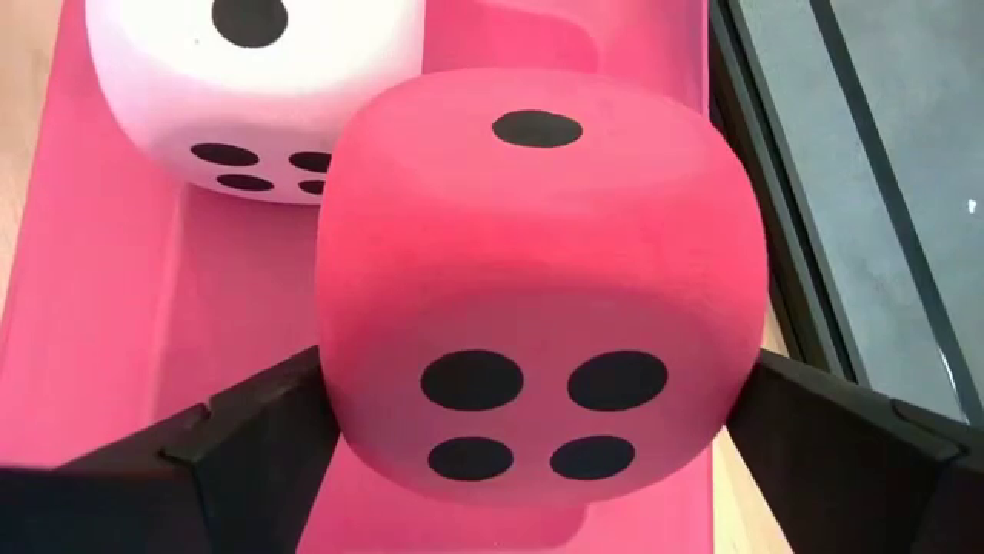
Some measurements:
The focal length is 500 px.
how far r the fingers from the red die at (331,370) Estimated at 4.5 centimeters.
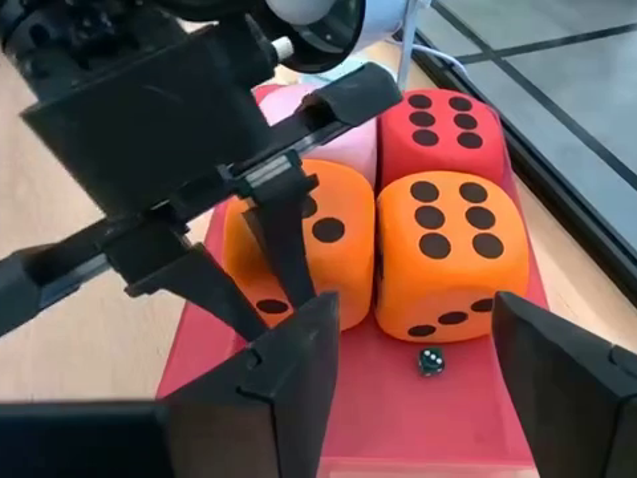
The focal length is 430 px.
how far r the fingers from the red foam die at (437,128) Estimated at 20.0 centimeters.
